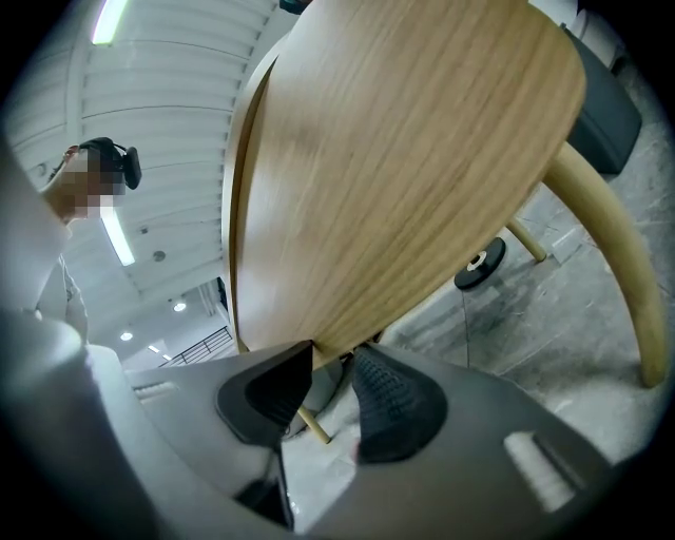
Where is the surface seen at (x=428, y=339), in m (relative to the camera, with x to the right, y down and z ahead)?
(0.368, 0.289, 0.536)

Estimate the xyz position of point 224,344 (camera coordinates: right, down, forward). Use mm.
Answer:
(-5273, 3841, 6366)

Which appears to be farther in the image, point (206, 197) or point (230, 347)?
point (230, 347)

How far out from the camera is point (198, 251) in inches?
95.83

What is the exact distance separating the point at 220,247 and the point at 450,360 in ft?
11.954

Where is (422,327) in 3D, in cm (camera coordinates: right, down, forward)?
(40.5, 28.8, 65.2)

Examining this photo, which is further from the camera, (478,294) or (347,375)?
(347,375)

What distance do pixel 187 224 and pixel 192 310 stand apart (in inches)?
240.98

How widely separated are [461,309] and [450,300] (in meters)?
0.130

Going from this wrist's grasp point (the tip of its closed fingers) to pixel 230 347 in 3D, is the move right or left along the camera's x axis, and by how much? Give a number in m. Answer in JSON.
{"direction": "left", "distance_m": 4.967}

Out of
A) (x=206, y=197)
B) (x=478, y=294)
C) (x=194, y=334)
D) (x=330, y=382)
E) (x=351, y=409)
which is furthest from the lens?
(x=194, y=334)

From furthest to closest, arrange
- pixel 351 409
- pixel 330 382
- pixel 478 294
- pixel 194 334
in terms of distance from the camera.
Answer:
pixel 194 334, pixel 330 382, pixel 351 409, pixel 478 294

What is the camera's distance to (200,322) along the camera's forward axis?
6.223 m

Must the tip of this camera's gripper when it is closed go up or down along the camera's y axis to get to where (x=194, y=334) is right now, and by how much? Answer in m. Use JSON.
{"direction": "down", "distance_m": 3.255}

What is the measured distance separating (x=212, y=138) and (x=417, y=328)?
2877 millimetres

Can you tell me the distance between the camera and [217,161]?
1.741 m

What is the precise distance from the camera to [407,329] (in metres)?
0.774

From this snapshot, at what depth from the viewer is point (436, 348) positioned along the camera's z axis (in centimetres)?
45.2

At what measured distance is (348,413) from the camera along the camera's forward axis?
0.498 meters

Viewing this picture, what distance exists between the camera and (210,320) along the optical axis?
6.577m

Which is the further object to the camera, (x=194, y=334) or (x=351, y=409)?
(x=194, y=334)

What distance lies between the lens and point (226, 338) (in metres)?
6.586

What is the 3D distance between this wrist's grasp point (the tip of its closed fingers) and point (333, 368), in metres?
0.953

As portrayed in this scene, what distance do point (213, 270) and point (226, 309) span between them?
16.967ft

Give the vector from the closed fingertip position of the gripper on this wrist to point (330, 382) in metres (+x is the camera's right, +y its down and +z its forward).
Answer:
(-0.011, 0.622, 0.691)

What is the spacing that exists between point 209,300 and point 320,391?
7831mm

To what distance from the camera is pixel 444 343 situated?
0.434 meters
